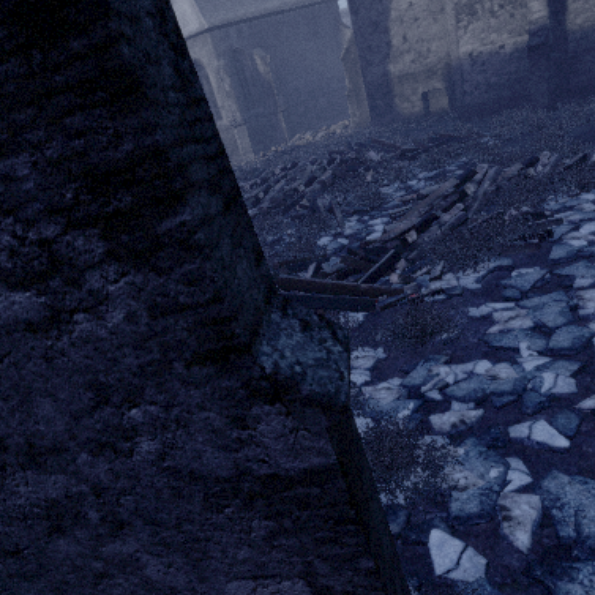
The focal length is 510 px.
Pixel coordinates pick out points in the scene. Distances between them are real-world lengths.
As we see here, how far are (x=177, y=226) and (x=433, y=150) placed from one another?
52.5 feet

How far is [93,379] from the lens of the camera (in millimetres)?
1777

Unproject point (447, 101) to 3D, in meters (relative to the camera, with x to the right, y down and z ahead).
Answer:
(6.77, -8.74, 24.20)

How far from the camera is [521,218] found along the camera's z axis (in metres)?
8.46

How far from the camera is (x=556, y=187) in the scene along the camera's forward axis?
9.92 meters

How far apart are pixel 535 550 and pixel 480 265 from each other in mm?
5119

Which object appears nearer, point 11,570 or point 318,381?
point 318,381

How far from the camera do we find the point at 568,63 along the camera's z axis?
18398 mm

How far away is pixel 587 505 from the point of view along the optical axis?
3.50 metres

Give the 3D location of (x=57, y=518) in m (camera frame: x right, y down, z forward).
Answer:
(-1.02, 0.94, 2.03)

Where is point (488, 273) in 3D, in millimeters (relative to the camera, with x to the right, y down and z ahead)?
(2843, -311, 7726)

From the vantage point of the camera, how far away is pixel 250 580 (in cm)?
212

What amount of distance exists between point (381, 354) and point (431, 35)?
826 inches

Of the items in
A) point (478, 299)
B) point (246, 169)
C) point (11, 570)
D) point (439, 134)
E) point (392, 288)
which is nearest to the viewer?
point (11, 570)

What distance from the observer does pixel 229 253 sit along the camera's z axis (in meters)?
1.76

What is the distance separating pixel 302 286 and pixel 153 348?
6.34 m

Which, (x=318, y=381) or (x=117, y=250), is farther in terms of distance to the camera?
(x=318, y=381)

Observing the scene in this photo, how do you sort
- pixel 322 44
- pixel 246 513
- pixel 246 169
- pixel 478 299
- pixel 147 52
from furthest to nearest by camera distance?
1. pixel 322 44
2. pixel 246 169
3. pixel 478 299
4. pixel 246 513
5. pixel 147 52

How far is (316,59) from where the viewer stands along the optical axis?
3542 cm

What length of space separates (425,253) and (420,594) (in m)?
6.25

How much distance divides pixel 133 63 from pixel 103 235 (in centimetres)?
50

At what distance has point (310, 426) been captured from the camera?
179 centimetres

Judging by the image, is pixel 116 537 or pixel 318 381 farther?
pixel 116 537
